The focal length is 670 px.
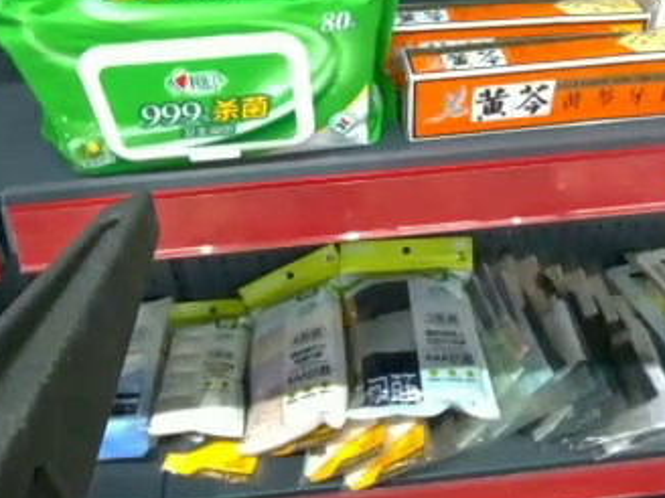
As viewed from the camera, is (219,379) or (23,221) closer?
(23,221)

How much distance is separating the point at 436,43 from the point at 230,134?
0.478 ft

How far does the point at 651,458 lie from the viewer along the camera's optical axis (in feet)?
3.015

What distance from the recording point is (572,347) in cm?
92.0

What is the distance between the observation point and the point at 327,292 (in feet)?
2.749

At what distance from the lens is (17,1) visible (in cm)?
35.7

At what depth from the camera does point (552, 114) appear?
42.3 centimetres

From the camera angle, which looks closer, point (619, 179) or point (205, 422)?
point (619, 179)

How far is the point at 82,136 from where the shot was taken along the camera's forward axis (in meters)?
0.389

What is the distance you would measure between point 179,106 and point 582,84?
9.72 inches

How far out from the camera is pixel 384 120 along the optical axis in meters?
0.432

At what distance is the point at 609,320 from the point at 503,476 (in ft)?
1.013

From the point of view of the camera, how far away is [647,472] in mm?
915

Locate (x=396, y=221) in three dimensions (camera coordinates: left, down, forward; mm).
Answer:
(-42, -18, 433)

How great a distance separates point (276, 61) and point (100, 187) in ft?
0.433

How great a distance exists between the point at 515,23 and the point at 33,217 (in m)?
0.331

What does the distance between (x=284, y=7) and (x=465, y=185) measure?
0.161m

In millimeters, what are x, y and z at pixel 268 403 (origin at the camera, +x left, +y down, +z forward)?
(74, 181, 785)

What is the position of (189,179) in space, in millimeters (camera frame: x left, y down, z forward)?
(85, -42, 402)

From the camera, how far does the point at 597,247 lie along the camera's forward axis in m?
0.966
